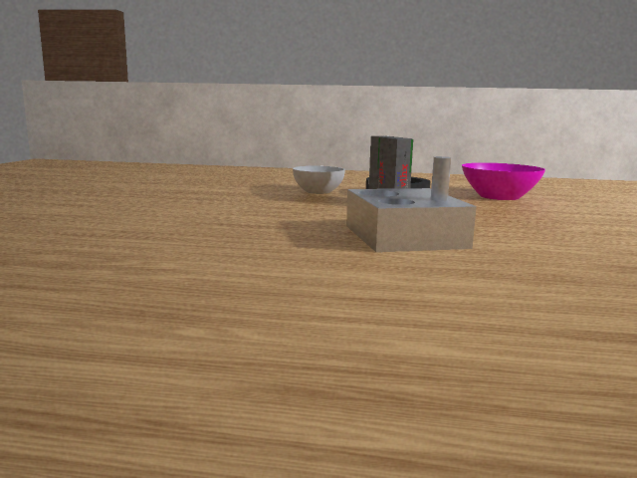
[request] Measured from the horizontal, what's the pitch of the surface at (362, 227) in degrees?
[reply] 90 degrees
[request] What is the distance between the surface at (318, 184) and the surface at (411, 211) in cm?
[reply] 32 centimetres
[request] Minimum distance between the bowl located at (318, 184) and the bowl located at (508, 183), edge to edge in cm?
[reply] 18 centimetres
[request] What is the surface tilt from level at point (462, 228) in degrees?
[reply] 90 degrees
